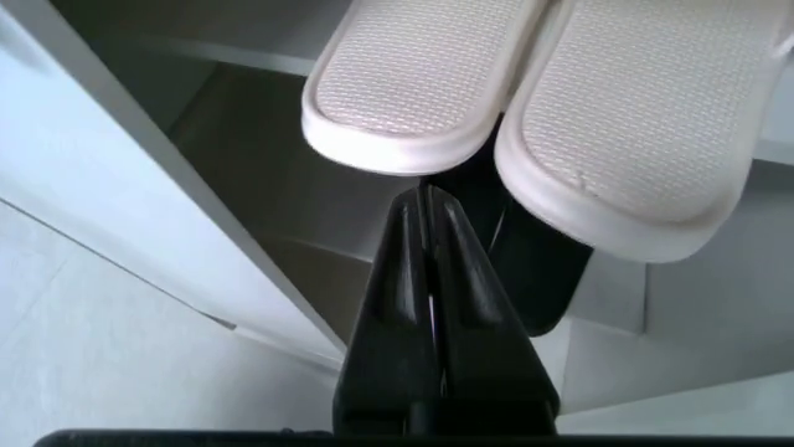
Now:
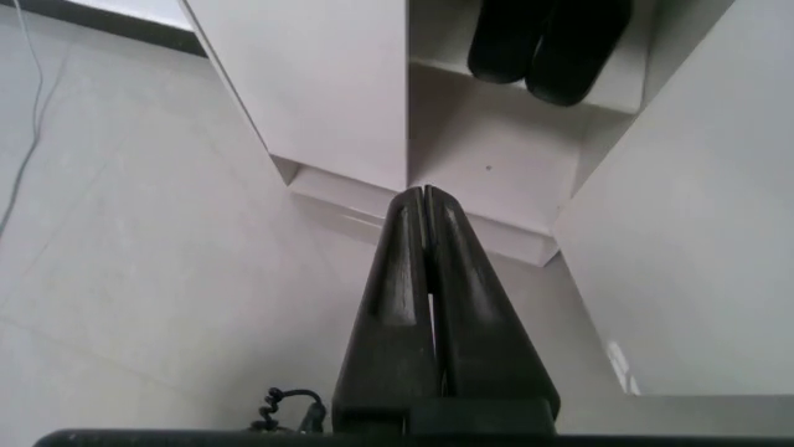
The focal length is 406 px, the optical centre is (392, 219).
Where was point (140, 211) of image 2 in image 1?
[75, 341]
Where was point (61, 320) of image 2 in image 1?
out of view
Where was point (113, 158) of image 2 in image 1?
[57, 273]
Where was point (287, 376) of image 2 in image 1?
out of view
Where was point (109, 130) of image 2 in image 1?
[57, 240]
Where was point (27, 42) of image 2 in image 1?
out of view
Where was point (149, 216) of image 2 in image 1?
[84, 347]
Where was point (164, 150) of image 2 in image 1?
[111, 265]
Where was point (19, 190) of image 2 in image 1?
out of view
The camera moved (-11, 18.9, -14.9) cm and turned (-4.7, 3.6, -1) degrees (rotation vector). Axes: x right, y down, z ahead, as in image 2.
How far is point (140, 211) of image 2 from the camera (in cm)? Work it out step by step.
Match in image 1: (75, 341)
Lens distortion: small
Without the rotation = (75, 341) rotated by (4.7, -3.6, 1) degrees = (37, 305)
Shift in x = 37 - 140 = -103 px
Pixels from centre = 37 - 392 = -355 px
Depth = (focal length × move right - pixels from centre × move ahead) / shift = (406 × (-11) - (-355) × (-14.9)) / (-103) = (-4466 - 5289.5) / (-103) = -9755.5 / (-103) = 94.7 cm
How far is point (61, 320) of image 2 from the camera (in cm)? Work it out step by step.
Match in image 1: out of view, so can't triangulate
Depth ≈ 87.3 cm
